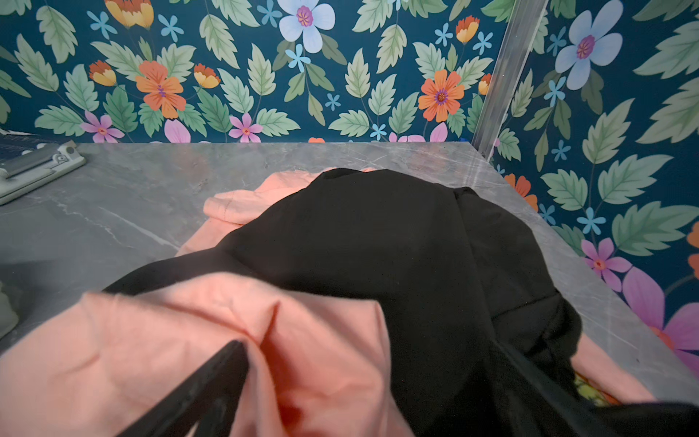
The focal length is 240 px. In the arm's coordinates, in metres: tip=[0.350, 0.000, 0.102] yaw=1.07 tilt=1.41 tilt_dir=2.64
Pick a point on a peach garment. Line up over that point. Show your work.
Peach garment: at (98, 365)
Where the gripper would land: (358, 431)
Error right in the picture: about -0.104 m
Error up in the picture: about -0.001 m
Picture right, in the arm's axes = (cos(yaw), sin(yaw)) = (cos(1.07), sin(1.07)) = (0.480, 0.877)
Picture up, in the arm's axes = (-sin(yaw), cos(yaw)) = (-0.877, 0.480)
Move = error right * picture right + error up * picture up = -0.104 * (0.480, 0.877) + (-0.001) * (-0.877, 0.480) = (-0.049, -0.092) m
New position = tip + move = (0.350, 0.000) + (-0.049, -0.092) = (0.301, -0.092) m
Length of the move = sqrt((-0.049)^2 + (-0.092)^2) = 0.104 m
Lined up already (within 0.02 m)? 0.104 >= 0.02, so no
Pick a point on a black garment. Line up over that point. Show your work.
Black garment: at (394, 239)
Where the gripper would land: (358, 431)
Error right in the picture: about 0.021 m
Error up in the picture: about 0.074 m
Picture right, in the arm's axes = (cos(yaw), sin(yaw)) = (cos(1.07), sin(1.07)) = (0.480, 0.877)
Picture up, in the arm's axes = (-sin(yaw), cos(yaw)) = (-0.877, 0.480)
Move = error right * picture right + error up * picture up = 0.021 * (0.480, 0.877) + 0.074 * (-0.877, 0.480) = (-0.055, 0.054) m
New position = tip + move = (0.350, 0.000) + (-0.055, 0.054) = (0.295, 0.054) m
Length of the move = sqrt((-0.055)^2 + 0.054^2) = 0.077 m
Lined up already (within 0.02 m)? 0.077 >= 0.02, so no
